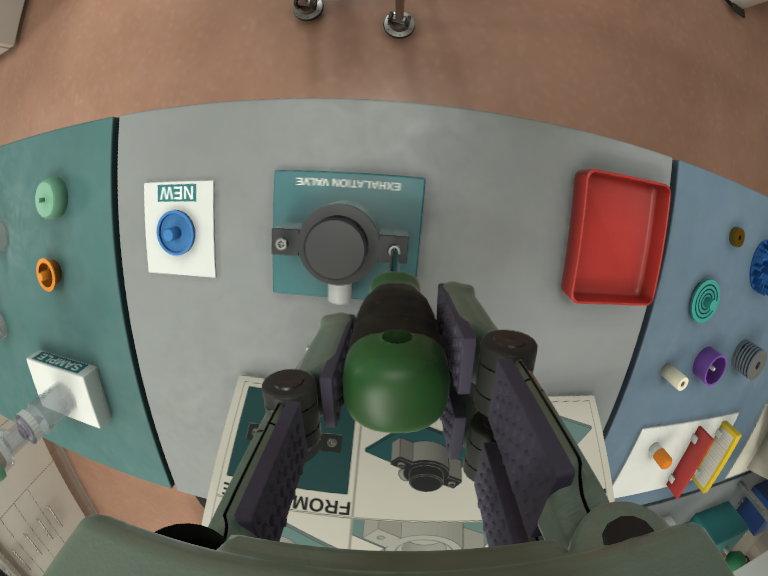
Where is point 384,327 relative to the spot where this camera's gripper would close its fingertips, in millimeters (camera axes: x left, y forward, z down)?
(4, -16, -12)

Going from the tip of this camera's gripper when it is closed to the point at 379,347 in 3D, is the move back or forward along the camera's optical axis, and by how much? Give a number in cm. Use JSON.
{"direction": "back", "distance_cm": 2.8}

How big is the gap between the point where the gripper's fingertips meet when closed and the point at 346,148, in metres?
0.245

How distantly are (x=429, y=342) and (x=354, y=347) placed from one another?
2.2cm

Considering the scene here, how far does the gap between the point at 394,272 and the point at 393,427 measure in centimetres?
9.5

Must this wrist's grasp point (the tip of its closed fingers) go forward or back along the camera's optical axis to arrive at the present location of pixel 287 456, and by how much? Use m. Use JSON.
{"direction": "back", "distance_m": 0.054}

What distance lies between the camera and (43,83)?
0.949 m

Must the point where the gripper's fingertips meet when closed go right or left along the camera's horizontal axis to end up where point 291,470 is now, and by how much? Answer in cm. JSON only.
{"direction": "left", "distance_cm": 2.6}

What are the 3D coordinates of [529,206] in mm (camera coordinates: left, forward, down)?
(-139, 327, -78)

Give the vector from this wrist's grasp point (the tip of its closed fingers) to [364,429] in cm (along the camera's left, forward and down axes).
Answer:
(2.4, 22.5, 11.9)

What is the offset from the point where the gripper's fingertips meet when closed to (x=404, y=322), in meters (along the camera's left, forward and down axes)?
(-0.002, -0.012, -0.013)

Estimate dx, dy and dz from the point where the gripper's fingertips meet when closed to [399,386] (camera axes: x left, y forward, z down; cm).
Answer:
(0.0, -3.2, 0.2)

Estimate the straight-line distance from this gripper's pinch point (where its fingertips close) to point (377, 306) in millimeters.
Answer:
19

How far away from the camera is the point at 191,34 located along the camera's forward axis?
938 mm

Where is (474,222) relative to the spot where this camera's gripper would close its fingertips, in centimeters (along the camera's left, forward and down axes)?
(-8.1, 20.6, -8.6)

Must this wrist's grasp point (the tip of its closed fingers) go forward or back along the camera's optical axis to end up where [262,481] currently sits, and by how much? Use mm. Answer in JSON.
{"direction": "back", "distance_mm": 67}

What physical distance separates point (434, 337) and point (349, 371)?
0.093 feet

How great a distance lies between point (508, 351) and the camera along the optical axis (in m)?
0.083

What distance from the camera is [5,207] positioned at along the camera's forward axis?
0.333 meters

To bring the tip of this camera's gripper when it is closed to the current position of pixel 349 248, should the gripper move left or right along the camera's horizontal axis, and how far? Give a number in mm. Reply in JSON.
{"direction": "left", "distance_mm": 30}
